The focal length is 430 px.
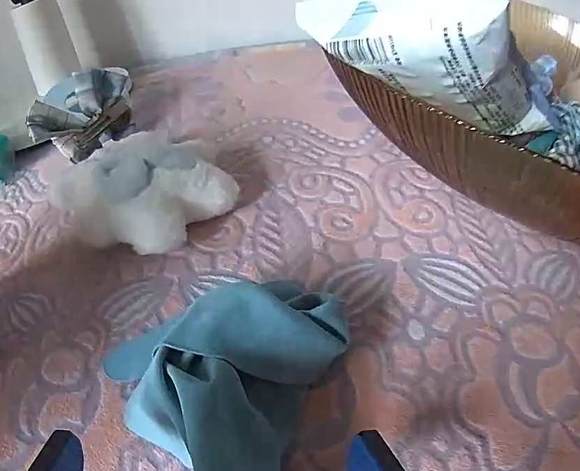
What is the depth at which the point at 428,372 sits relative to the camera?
0.146 meters

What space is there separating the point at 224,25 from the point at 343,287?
0.349m

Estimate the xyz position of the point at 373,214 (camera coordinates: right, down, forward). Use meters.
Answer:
(0.040, -0.011, 0.206)

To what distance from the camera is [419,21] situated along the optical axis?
130 millimetres

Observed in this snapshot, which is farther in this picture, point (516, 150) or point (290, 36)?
point (290, 36)

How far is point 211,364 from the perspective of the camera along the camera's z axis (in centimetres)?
11.8

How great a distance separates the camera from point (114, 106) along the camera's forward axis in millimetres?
269

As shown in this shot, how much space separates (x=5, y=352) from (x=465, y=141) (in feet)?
0.694

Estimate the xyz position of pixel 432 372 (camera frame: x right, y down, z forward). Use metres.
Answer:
(0.054, 0.047, 0.146)

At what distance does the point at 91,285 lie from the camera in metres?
0.188

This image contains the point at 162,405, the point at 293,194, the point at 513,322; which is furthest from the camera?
the point at 293,194

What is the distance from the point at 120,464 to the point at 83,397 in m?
0.035

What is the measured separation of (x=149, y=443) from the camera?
132 millimetres

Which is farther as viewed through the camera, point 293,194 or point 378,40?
point 293,194

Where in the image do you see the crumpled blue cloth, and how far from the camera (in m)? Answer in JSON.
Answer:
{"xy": [242, 379], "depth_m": 0.128}

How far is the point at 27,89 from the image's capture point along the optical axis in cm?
42.4

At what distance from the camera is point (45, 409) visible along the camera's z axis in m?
0.142

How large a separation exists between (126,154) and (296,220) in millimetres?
89
